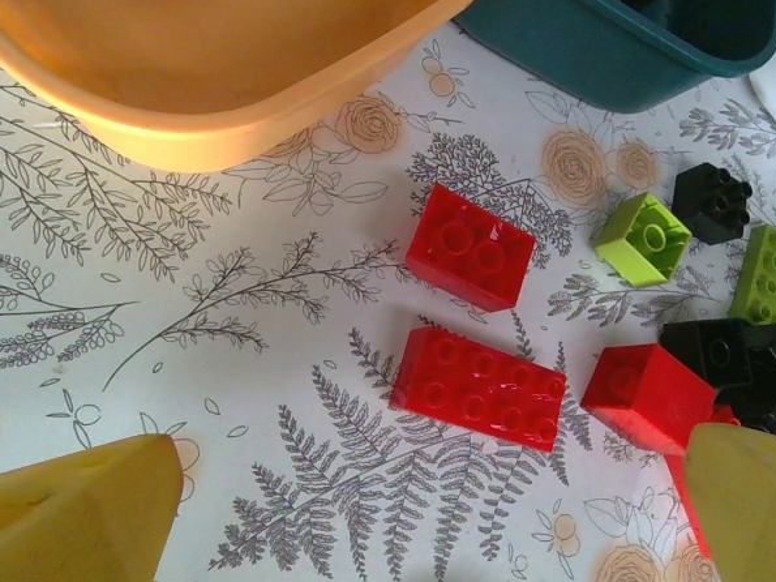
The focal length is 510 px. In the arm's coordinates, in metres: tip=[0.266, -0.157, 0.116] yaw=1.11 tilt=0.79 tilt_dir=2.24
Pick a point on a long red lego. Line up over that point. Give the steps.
Long red lego: at (476, 388)
Where the gripper would land: (320, 428)
Error right in the picture ≈ 0.052 m
Error up in the picture ≈ 0.014 m
Picture right, in the arm's axes = (cos(yaw), sin(yaw)) = (cos(1.11), sin(1.11)) = (0.445, 0.896)
Picture up, in the arm's axes = (-sin(yaw), cos(yaw)) = (-0.896, 0.445)
Move = error right × picture right + error up × picture up = 0.052 × (0.445, 0.896) + 0.014 × (-0.896, 0.445) = (0.011, 0.053) m
New position = tip + move = (0.266, -0.157) + (0.011, 0.053) = (0.277, -0.104) m
Length of the move = √(0.011² + 0.053²) = 0.054 m
Lined up to begin with (within 0.02 m)? 0.054 ≥ 0.02, so no
